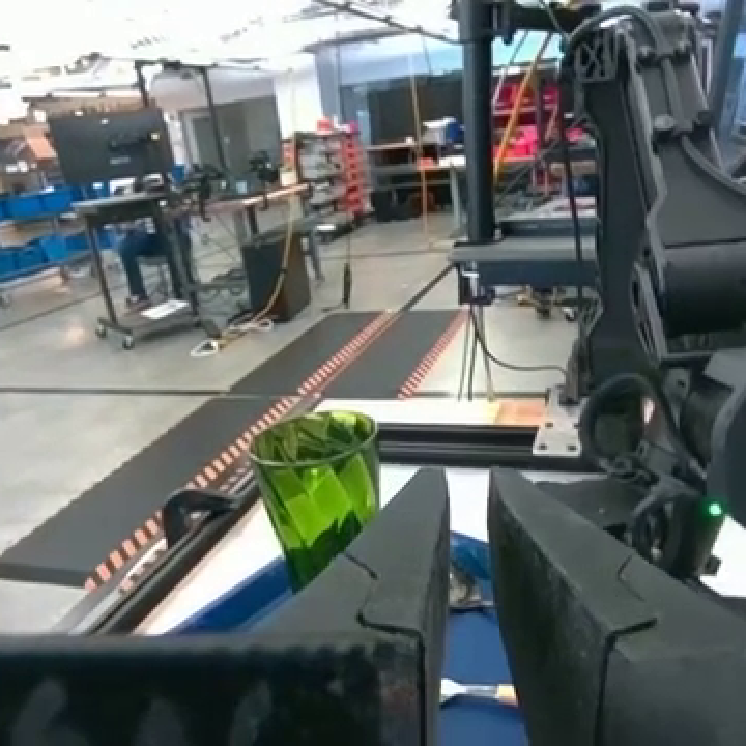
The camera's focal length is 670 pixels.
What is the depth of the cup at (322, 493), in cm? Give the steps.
Actual size: about 8.1 cm
Edges: (268, 510), (377, 477)
Size in the image = sqrt((377 - 268)^2 + (510 - 477)^2) = 114 px
Distance = focal length * actual size / size in the image = 670 * 8.1 / 114 = 47.6 cm
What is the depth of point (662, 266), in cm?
35.4
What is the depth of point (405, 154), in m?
5.868
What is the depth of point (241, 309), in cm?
486.7
